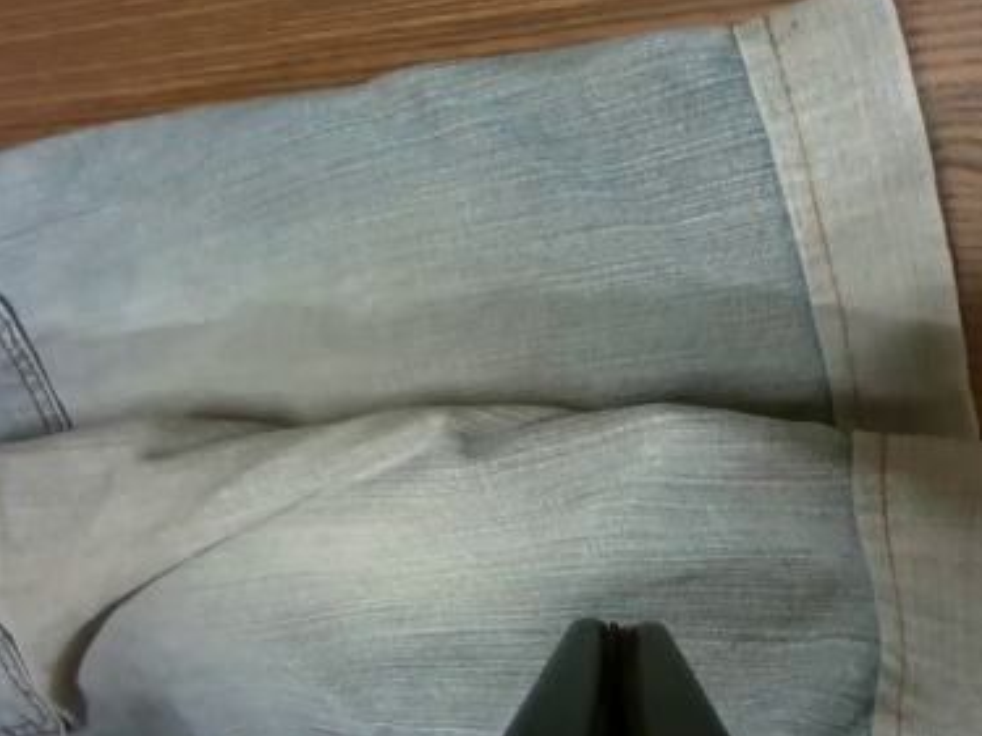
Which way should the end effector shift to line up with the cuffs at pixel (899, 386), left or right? Right
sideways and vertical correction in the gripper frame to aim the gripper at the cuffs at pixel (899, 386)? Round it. Right by 0.07 m, then down by 0.02 m
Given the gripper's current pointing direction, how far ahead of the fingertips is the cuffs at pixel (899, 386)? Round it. 0.12 m
